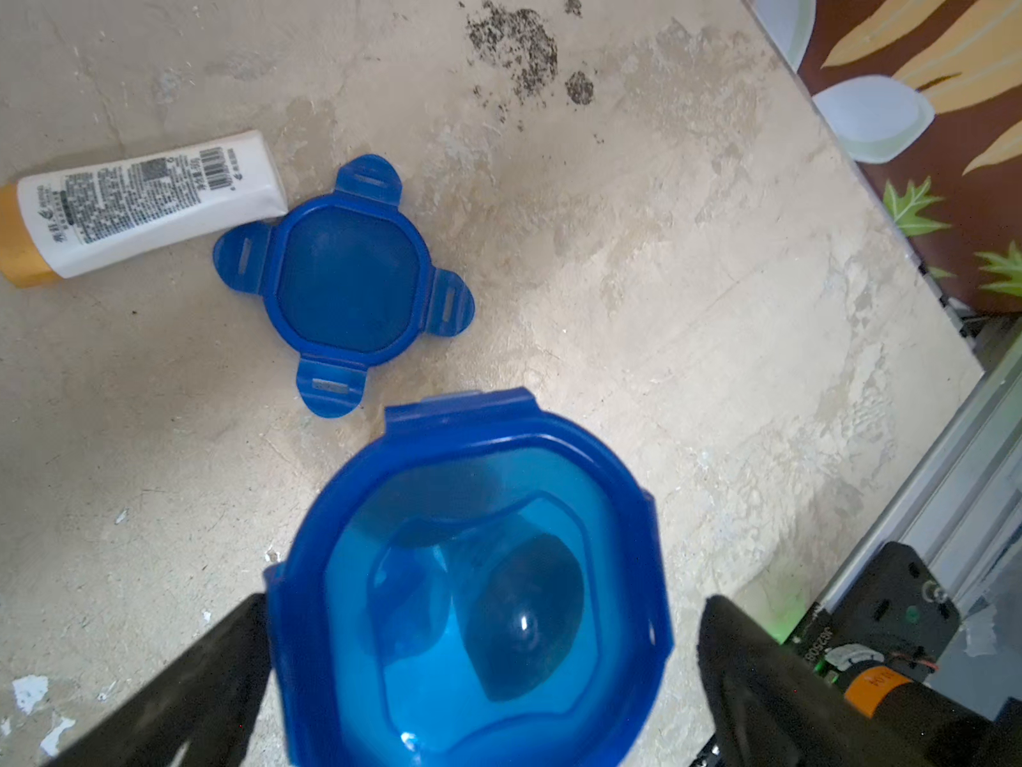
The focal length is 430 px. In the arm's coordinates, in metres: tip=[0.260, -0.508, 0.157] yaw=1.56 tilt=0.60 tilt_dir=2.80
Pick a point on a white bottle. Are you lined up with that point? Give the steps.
White bottle: pixel (67, 222)
Going straight down, the gripper lands at: (432, 505)
Gap right in the picture ~ -0.158 m
Gap up in the picture ~ 0.121 m
Picture right, in the arm's axes = (cos(yaw), sin(yaw)) = (cos(1.56), sin(1.56)) = (0.011, 1.000)
Picture up, in the arm's axes = (-sin(yaw), cos(yaw)) = (-1.000, 0.011)
Move = gap right * picture right + gap up * picture up = -0.158 * (0.011, 1.000) + 0.121 * (-1.000, 0.011) = (-0.123, -0.157) m
Target = tip + move = (0.260, -0.508) + (-0.123, -0.157) = (0.137, -0.665) m
Distance to move = sqrt((-0.123)**2 + (-0.157)**2) = 0.199 m
Lined up (within 0.02 m)? 0.199 >= 0.02, so no
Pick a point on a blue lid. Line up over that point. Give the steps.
Blue lid: pixel (348, 280)
Going straight down, the gripper lands at: (432, 505)
Gap right in the picture ~ -0.044 m
Gap up in the picture ~ 0.111 m
Picture right, in the arm's axes = (cos(yaw), sin(yaw)) = (cos(1.56), sin(1.56)) = (0.011, 1.000)
Picture up, in the arm's axes = (-sin(yaw), cos(yaw)) = (-1.000, 0.011)
Move = gap right * picture right + gap up * picture up = -0.044 * (0.011, 1.000) + 0.111 * (-1.000, 0.011) = (-0.111, -0.043) m
Target = tip + move = (0.260, -0.508) + (-0.111, -0.043) = (0.149, -0.551) m
Distance to move = sqrt((-0.111)**2 + (-0.043)**2) = 0.119 m
Already lined up (within 0.02 m)? 0.119 >= 0.02, so no
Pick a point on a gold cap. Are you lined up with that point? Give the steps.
Gold cap: pixel (3, 235)
Going straight down, the gripper lands at: (432, 505)
Gap right in the picture ~ -0.181 m
Gap up in the picture ~ 0.115 m
Picture right, in the arm's axes = (cos(yaw), sin(yaw)) = (cos(1.56), sin(1.56)) = (0.011, 1.000)
Picture up, in the arm's axes = (-sin(yaw), cos(yaw)) = (-1.000, 0.011)
Move = gap right * picture right + gap up * picture up = -0.181 * (0.011, 1.000) + 0.115 * (-1.000, 0.011) = (-0.117, -0.180) m
Target = tip + move = (0.260, -0.508) + (-0.117, -0.180) = (0.143, -0.688) m
Distance to move = sqrt((-0.117)**2 + (-0.180)**2) = 0.215 m
Lined up (within 0.02 m)? 0.215 >= 0.02, so no
